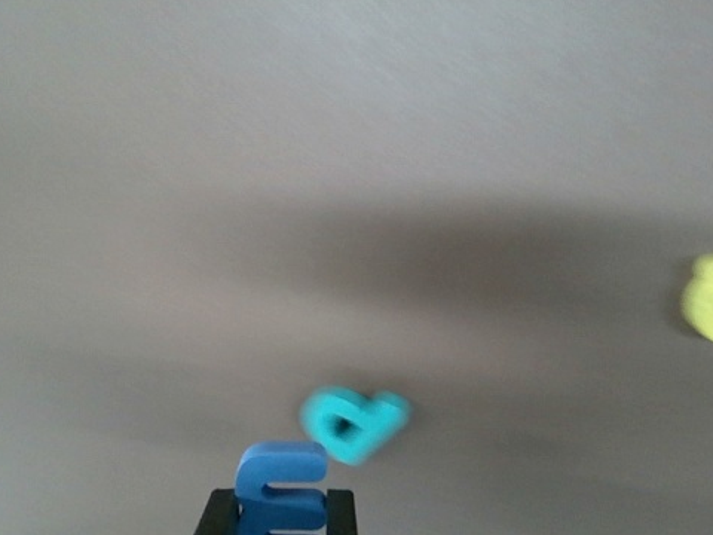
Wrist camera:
1. How far is pixel column 28, row 281 from me, looking through this camera? Measure in centimeters. Answer in a sentence.
Along the camera's viewing axis, pixel column 28, row 281 is 21.1cm out.
2. What's the z-distance of pixel column 406, row 269 from the camera? Measure in centimeters. Answer in a sentence.
Looking through the camera, pixel column 406, row 269 is about 18.8cm away.
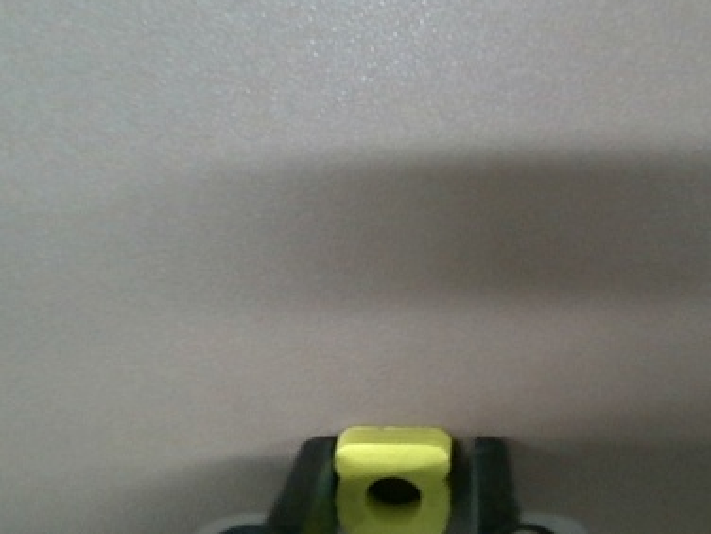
3. How far is pixel column 420, row 230 from me, looking through this camera? Measure in centimeters. Answer in a sentence.
Along the camera's viewing axis, pixel column 420, row 230 is 14.6cm out.
4. What's the z-distance of pixel column 110, row 408 from the camera? Measure in centimeters. Answer in a sentence.
Looking through the camera, pixel column 110, row 408 is about 16.6cm away.
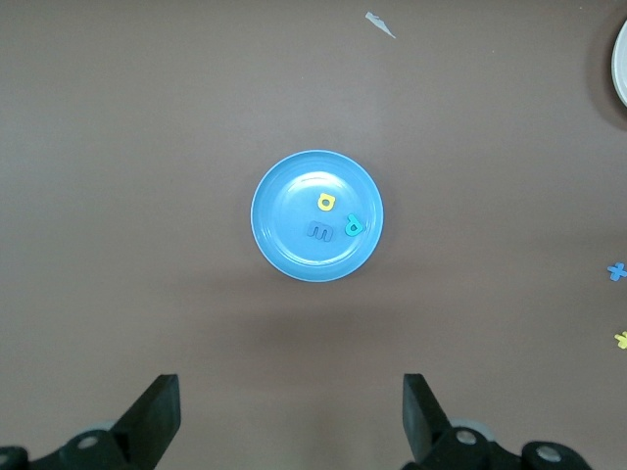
5. How far is pixel column 372, row 435 from me, looking through this camera? Measure in centimeters. Answer in a sentence.
Along the camera's viewing axis, pixel column 372, row 435 is 64.3cm out.
6. What's the z-distance of pixel column 588, row 19 from the camera? Measure in centimeters. Answer in a sentence.
Looking through the camera, pixel column 588, row 19 is about 55.1cm away.
